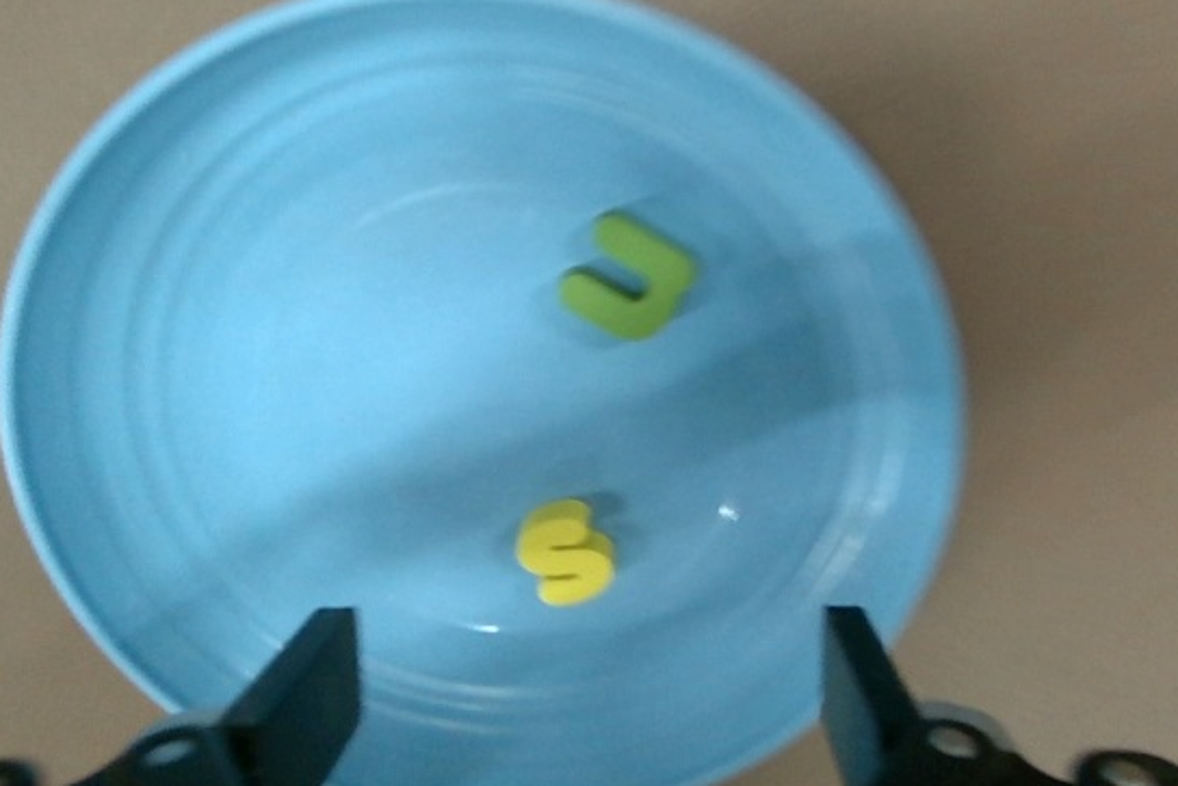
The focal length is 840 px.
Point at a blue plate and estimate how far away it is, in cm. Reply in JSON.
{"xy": [273, 328], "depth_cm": 18.4}
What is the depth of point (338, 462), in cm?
19.5
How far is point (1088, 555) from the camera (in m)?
0.22
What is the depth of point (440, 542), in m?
0.20
